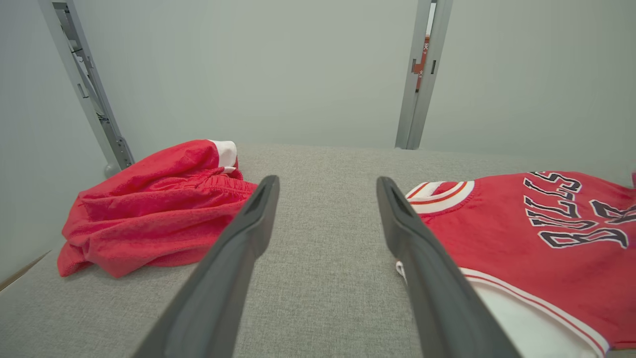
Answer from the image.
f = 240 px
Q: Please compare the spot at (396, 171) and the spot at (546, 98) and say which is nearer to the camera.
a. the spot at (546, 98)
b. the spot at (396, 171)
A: b
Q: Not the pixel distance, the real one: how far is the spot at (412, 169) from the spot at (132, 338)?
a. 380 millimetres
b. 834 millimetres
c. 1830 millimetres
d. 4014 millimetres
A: a
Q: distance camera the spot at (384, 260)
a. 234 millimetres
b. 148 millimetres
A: a
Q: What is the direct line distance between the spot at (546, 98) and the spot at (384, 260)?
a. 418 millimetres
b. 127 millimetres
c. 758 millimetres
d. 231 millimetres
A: c
